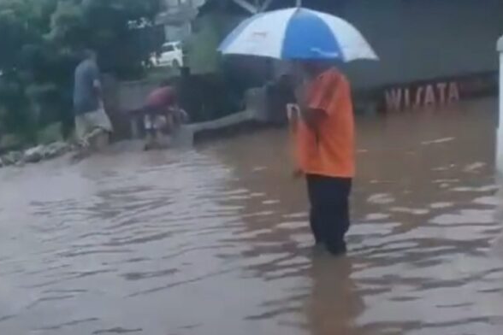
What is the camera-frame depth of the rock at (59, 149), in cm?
1825.0
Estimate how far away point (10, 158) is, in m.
18.336
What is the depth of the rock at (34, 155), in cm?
1804.7
